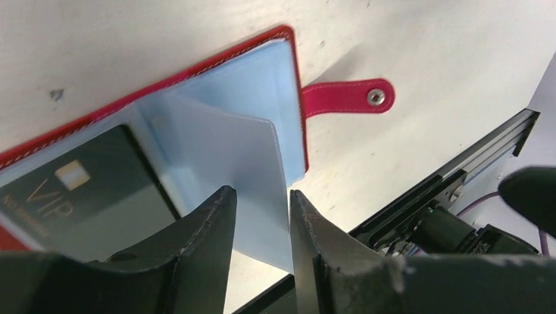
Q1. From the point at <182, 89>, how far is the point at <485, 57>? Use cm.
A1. 31.7 centimetres

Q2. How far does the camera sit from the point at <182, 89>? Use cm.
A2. 14.2 centimetres

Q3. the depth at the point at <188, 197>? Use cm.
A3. 17.2 centimetres

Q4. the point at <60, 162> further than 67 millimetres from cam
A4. yes

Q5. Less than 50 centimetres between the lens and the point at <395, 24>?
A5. yes

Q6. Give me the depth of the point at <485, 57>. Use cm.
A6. 32.6 centimetres

